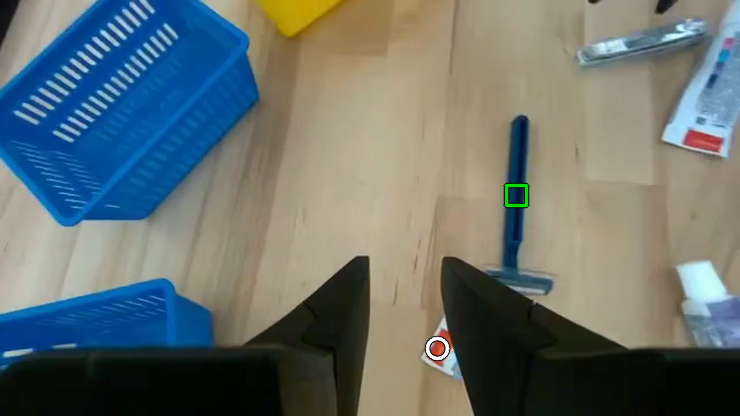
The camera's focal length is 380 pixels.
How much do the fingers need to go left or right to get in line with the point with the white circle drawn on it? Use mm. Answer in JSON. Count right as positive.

{"right_mm": 27}

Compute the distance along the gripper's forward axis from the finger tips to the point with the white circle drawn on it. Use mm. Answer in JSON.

{"value_mm": 82}

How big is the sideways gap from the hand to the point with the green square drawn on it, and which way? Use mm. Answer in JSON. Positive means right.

{"right_mm": 80}

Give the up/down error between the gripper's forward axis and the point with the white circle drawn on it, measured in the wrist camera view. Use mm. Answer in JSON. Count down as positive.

{"down_mm": 95}

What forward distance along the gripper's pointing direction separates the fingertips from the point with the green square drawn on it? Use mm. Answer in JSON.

{"value_mm": 128}

